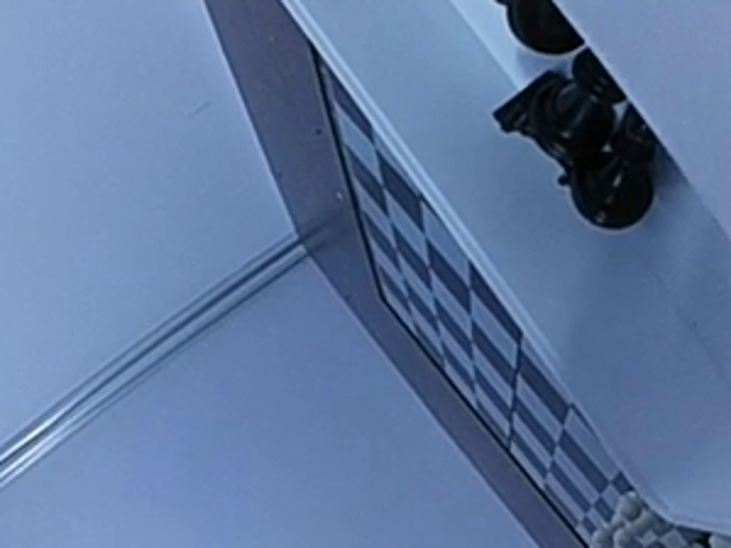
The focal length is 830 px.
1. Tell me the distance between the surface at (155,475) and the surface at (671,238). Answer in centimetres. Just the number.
84.1
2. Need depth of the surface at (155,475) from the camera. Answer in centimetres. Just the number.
93.1
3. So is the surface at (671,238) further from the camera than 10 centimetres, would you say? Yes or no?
yes
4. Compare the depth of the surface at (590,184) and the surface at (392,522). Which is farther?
surface at (392,522)
